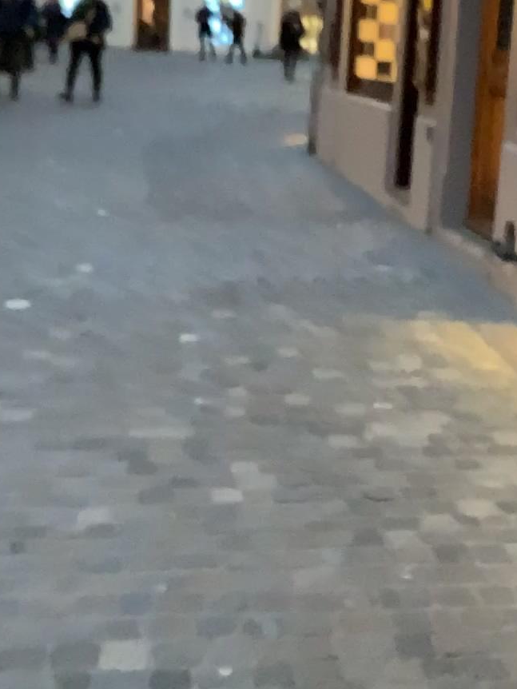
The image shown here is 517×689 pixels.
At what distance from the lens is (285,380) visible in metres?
4.34

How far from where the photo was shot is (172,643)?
2599mm

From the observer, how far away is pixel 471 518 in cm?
323

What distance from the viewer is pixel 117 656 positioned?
8.36 ft

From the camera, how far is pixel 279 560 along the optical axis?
298 cm
